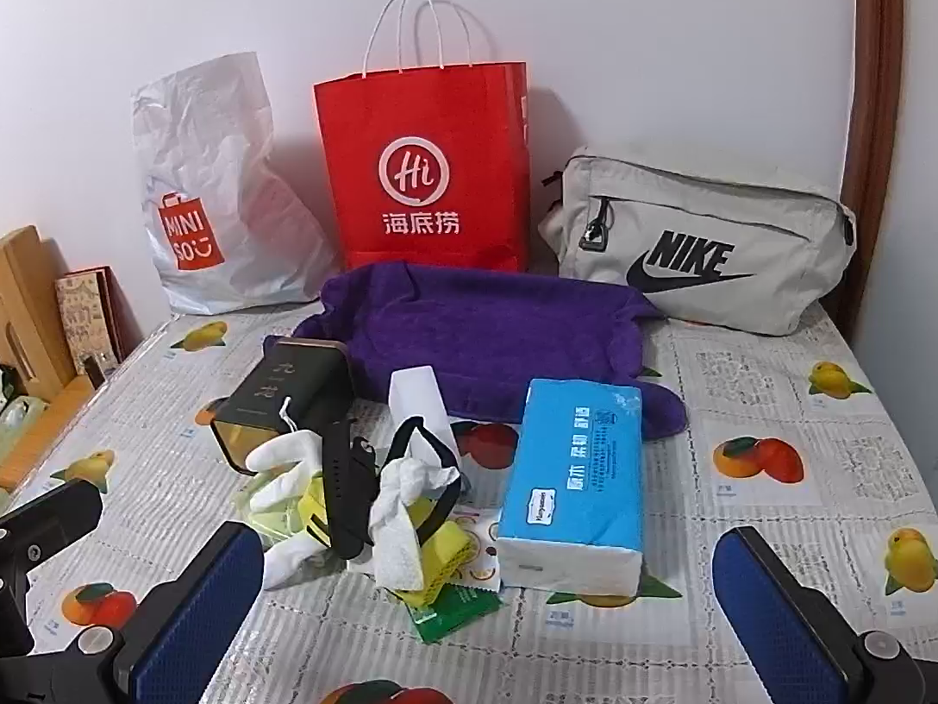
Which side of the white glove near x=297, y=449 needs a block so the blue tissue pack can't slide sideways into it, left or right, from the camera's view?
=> Right
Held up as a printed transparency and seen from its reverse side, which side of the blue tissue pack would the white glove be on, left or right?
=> Right
